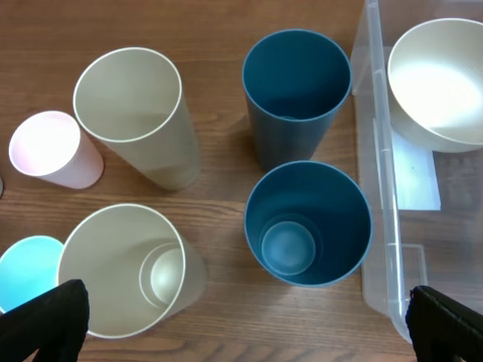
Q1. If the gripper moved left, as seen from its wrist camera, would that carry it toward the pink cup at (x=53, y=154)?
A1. yes

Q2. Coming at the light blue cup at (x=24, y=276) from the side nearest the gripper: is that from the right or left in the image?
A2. right

